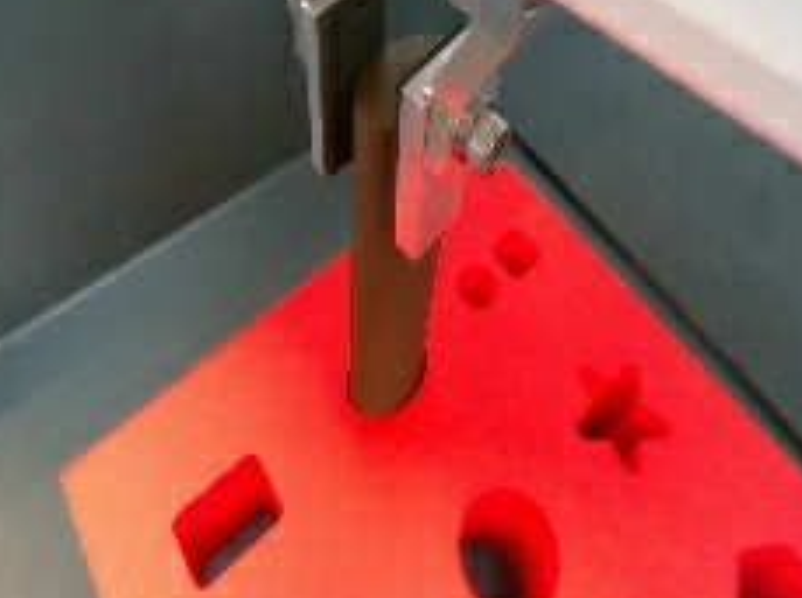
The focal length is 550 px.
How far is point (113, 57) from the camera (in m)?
0.27
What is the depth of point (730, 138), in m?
0.28
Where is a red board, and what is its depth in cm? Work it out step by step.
Location: (660, 547)
Edges: (89, 452), (779, 452)
Size in pixels = 779 - 89 = 690 px
Physical size: about 26.7 cm
Depth = focal length * physical size / size in pixels = 550 * 26.7 / 690 = 21.3 cm
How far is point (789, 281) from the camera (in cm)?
26.5
